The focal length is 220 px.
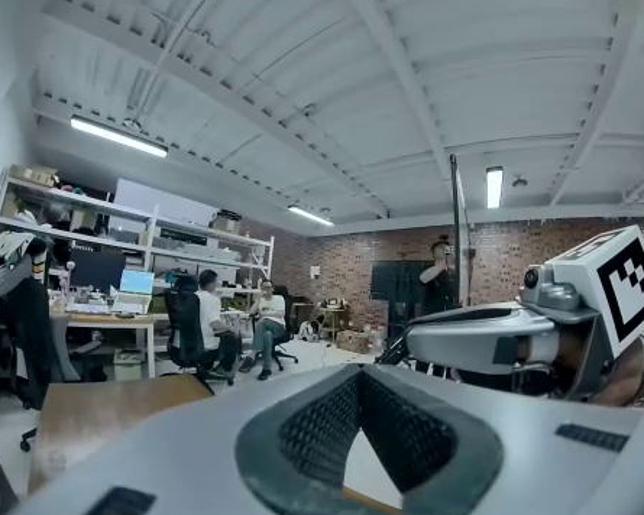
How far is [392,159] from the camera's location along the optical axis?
2.777m

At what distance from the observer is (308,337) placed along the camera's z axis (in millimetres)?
4313

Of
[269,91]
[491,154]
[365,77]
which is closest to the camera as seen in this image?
[365,77]

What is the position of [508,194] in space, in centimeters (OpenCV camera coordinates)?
(328.5, -118.1, 298.4)

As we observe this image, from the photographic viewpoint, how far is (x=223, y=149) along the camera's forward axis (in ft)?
9.474

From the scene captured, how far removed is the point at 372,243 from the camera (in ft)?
15.232

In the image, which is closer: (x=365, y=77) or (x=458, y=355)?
(x=458, y=355)

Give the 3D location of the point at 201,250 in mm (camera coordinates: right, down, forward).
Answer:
(-2576, -148, 4506)

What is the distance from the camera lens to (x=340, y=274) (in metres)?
4.980

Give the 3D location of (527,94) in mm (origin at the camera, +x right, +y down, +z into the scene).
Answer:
(1777, -1531, 1178)

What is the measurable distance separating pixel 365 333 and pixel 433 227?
244.4 cm

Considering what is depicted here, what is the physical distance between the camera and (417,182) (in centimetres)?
328.3

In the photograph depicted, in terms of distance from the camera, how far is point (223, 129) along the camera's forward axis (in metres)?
2.446

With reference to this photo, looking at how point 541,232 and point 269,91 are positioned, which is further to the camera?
point 541,232

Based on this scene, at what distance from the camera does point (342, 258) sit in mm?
5029

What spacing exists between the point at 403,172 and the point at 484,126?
1.385 m

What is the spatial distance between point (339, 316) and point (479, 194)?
3740 millimetres

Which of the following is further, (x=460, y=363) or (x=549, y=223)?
(x=549, y=223)

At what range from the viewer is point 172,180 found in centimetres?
317.5

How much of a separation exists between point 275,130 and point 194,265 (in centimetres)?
347.1

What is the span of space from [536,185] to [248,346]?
5.447 m

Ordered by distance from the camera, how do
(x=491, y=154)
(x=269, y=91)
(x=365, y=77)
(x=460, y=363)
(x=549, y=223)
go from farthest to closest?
(x=549, y=223) > (x=491, y=154) > (x=269, y=91) > (x=365, y=77) > (x=460, y=363)

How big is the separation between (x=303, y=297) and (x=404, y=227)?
2.867 meters
